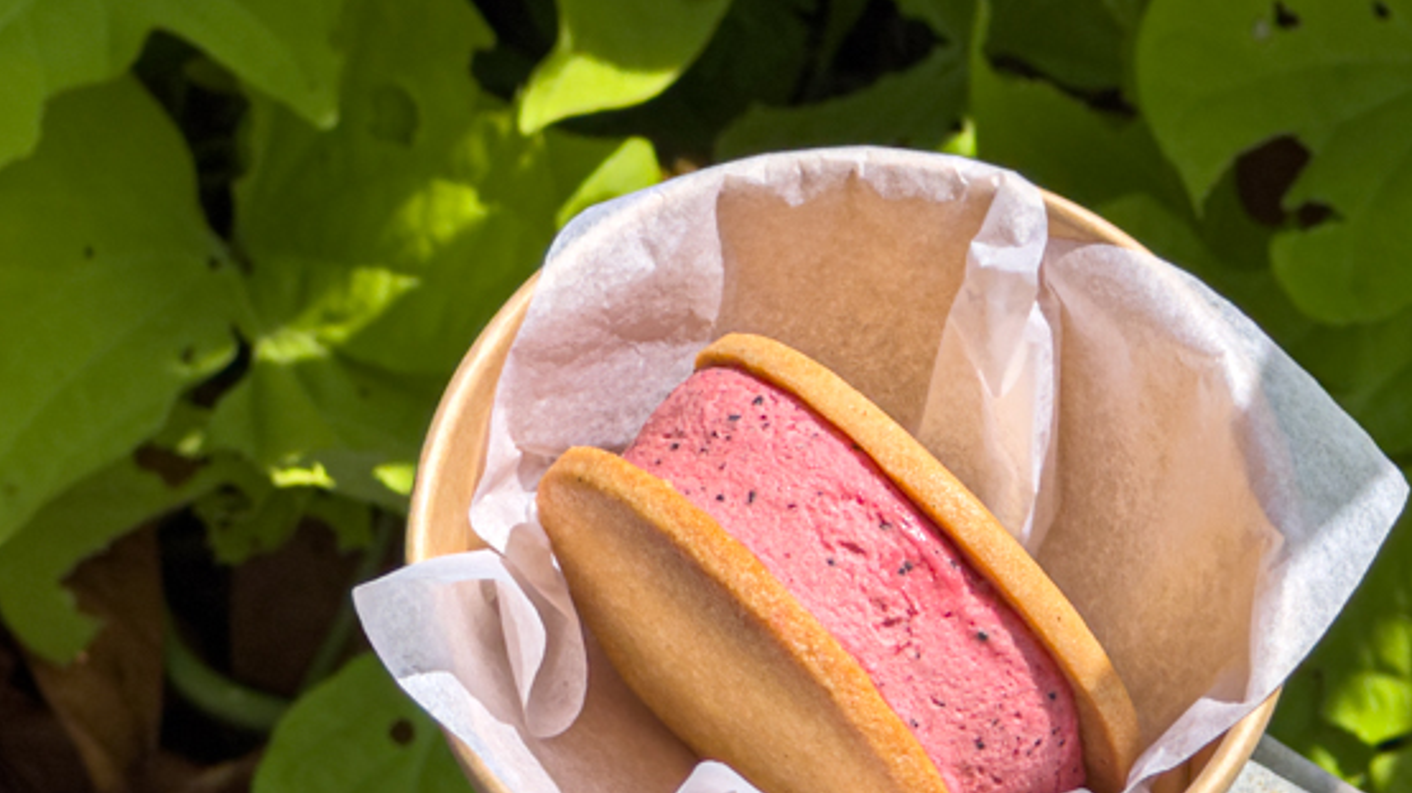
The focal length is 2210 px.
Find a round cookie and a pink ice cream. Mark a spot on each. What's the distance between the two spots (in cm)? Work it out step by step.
Round cookie: at (799, 664), depth: about 25.9 cm
Pink ice cream: at (880, 587), depth: about 27.4 cm
Offset in the image plane: about 1.4 cm
Depth offset = 27.4 - 25.9 = 1.5 cm
Distance = sqrt(offset in the image plane^2 + depth offset^2) = sqrt(1.4^2 + 1.5^2) = 2.1 cm
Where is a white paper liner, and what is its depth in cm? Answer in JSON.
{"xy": [997, 393], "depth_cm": 30.7}
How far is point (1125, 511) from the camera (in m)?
0.304
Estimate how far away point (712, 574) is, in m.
0.260
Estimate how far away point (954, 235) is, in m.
0.299
